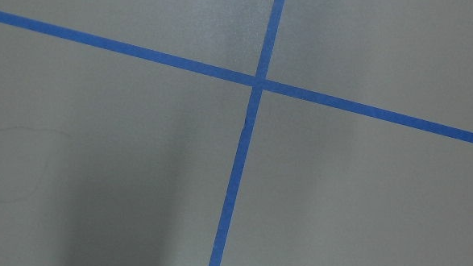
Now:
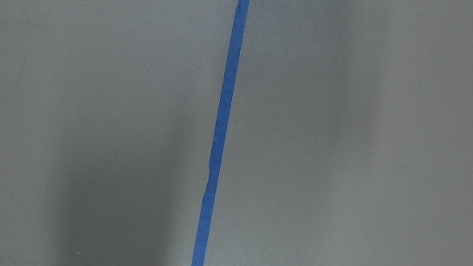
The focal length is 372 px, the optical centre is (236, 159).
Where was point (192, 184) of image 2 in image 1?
out of view
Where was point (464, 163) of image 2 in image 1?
out of view
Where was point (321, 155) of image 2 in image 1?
out of view
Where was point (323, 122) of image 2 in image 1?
[313, 236]
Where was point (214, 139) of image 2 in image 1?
[214, 245]
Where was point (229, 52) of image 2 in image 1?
[233, 168]
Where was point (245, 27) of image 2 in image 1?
[248, 146]
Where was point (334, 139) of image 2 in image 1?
[322, 252]
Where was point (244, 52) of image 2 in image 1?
[246, 169]
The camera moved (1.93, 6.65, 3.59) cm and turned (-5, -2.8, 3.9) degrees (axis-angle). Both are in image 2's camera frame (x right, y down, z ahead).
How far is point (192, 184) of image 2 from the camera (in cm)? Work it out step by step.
In image 1: out of view, so can't triangulate
Estimated depth ≈ 31.1 cm
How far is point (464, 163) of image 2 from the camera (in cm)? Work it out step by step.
In image 1: out of view, so can't triangulate
Estimated depth ≈ 31.5 cm
